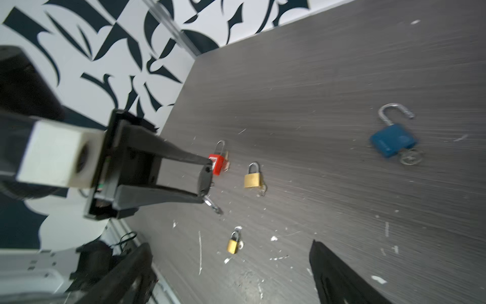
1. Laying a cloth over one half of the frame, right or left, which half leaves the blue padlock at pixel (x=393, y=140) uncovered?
Left
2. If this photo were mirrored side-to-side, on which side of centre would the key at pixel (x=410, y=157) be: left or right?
Left
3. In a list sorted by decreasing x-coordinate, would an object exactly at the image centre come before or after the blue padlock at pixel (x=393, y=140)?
After
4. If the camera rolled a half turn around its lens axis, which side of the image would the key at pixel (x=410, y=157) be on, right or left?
Left
